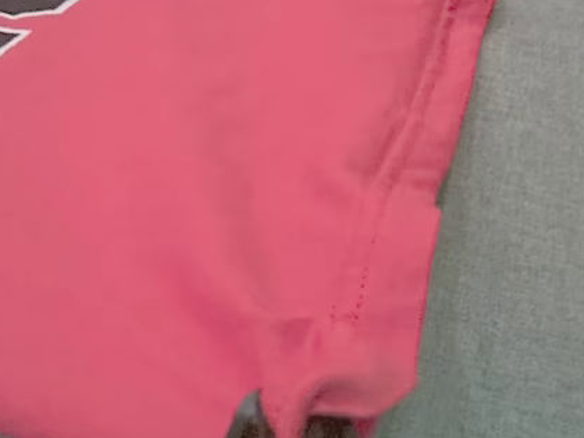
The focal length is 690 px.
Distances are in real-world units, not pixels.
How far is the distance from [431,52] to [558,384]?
0.118m

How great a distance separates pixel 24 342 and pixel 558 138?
17.6 cm

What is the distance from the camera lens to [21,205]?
0.188 meters

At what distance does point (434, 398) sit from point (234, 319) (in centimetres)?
5.9

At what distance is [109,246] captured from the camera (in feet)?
0.585

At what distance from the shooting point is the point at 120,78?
225mm

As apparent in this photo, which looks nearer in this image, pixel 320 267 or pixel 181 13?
pixel 320 267

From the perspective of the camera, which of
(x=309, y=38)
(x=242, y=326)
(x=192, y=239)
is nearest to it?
(x=242, y=326)

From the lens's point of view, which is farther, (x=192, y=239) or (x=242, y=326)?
(x=192, y=239)

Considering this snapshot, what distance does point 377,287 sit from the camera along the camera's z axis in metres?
0.163

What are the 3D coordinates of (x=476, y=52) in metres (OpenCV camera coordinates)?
(0.062, -0.055, 0.248)

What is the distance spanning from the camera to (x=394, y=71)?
230 millimetres

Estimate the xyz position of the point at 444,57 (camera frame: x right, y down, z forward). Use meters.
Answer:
(0.050, -0.052, 0.242)

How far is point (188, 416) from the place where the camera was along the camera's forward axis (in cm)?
14.3

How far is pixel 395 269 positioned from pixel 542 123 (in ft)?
0.327

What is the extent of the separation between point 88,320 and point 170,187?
0.046 m

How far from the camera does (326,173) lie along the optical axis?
197mm

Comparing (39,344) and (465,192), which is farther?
(465,192)

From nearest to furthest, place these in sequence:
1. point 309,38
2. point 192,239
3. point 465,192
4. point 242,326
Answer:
point 242,326 < point 192,239 < point 465,192 < point 309,38

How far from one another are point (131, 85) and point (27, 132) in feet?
0.116

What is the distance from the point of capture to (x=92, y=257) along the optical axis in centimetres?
17.6

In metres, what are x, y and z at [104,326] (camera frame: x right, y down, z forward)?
(-0.045, 0.025, 0.161)

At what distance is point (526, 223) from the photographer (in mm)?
211
